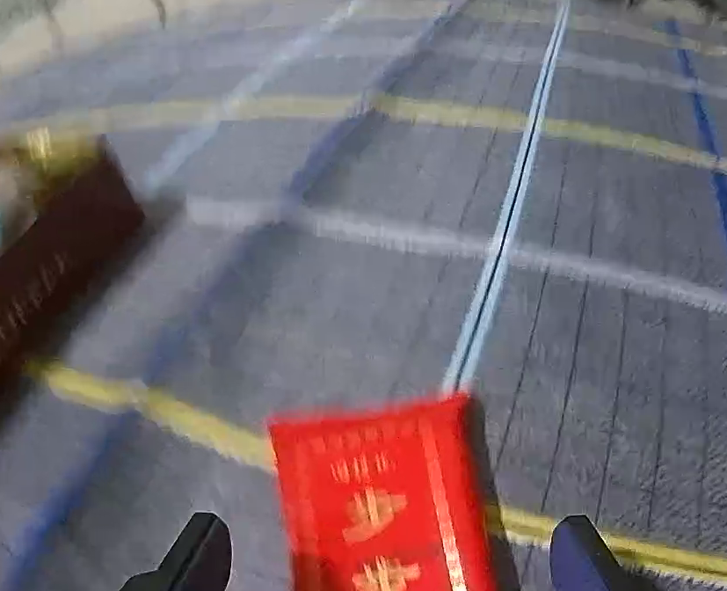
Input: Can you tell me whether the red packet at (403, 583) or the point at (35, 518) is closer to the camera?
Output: the red packet at (403, 583)
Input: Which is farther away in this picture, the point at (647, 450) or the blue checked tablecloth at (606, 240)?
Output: the blue checked tablecloth at (606, 240)
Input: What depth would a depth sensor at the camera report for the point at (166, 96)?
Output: 41.7 cm
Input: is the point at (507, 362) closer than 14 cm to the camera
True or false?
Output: false
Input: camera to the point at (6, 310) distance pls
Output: 20.5 cm
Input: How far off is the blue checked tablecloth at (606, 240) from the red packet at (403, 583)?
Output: 16.6 cm
